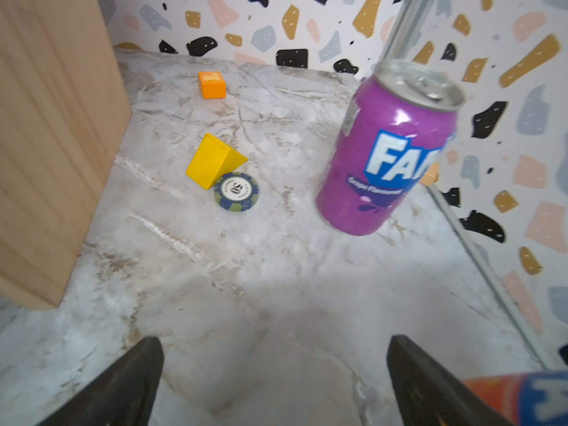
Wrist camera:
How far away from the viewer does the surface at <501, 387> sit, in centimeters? About 11.1 centimeters.
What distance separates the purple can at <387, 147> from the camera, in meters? 0.142 meters or so.
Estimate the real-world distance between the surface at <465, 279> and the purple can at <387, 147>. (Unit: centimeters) Around 15.4 centimeters, point to point.
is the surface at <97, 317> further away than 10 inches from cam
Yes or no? no
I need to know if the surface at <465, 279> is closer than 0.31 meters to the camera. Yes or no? yes
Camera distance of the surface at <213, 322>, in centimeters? I'd estimate 15.6 centimeters.
